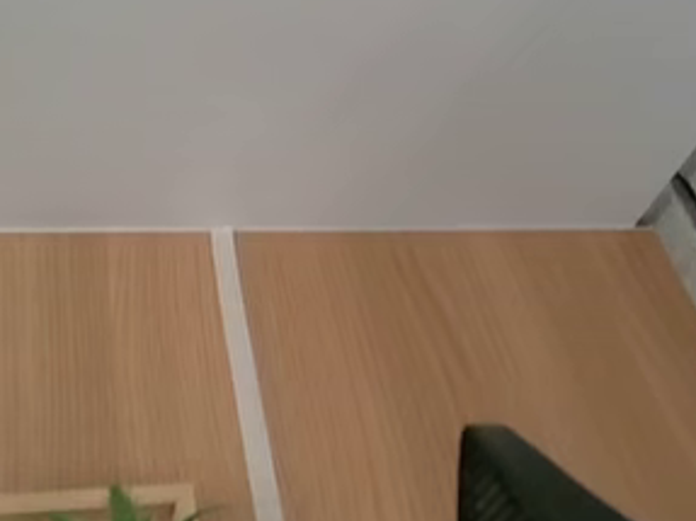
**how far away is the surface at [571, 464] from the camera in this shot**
46.3 cm

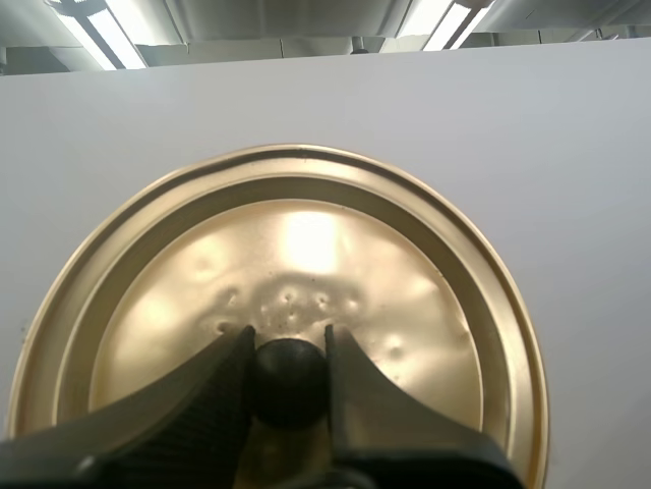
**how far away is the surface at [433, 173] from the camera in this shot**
40.4 cm

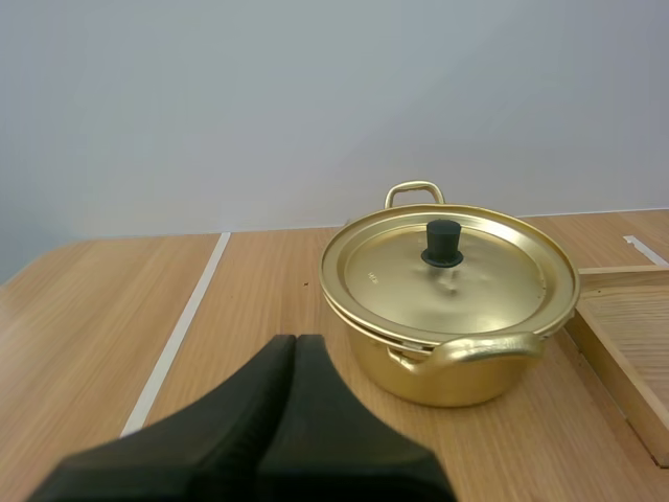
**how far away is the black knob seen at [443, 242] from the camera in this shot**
26.4 cm

